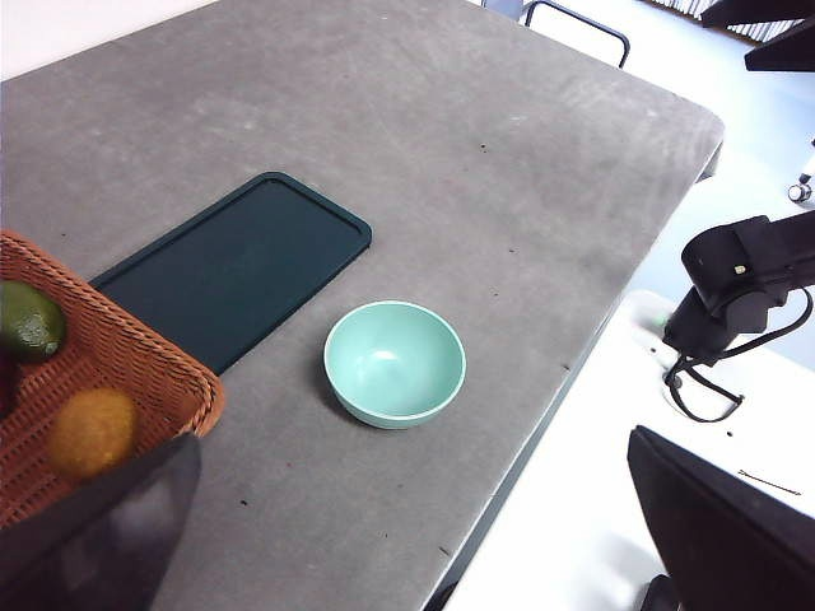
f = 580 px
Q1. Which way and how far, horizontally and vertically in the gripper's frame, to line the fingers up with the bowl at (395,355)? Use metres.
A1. The in-plane displacement from the gripper axis to the bowl at (395,355) amounts to 0.022 metres to the left and 0.162 metres down.

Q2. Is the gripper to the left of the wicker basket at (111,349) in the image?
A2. No.

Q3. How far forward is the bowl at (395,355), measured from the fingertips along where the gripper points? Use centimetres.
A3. 38.6 centimetres ahead.

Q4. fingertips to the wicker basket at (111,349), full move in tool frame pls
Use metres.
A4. Go 0.253 metres to the left, 0.130 metres down and 0.331 metres forward.

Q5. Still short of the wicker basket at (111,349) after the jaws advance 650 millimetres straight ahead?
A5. No.

